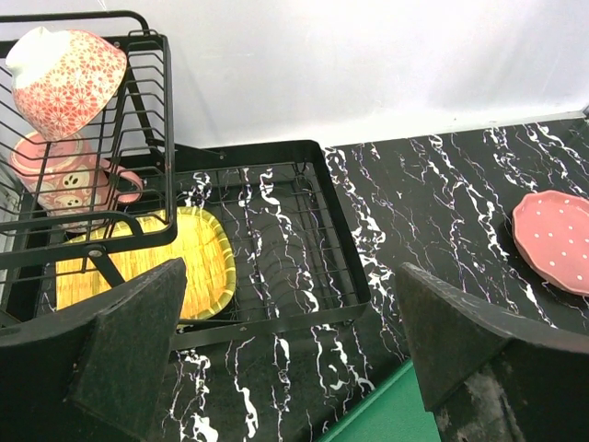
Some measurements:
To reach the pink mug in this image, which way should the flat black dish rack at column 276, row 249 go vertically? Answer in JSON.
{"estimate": "up"}

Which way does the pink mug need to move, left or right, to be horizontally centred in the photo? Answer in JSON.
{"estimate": "right"}

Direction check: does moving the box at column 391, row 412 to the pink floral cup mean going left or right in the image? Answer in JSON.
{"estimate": "left"}

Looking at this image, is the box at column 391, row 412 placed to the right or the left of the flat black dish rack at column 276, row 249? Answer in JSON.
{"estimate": "right"}

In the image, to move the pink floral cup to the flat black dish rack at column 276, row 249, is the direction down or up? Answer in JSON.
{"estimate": "down"}

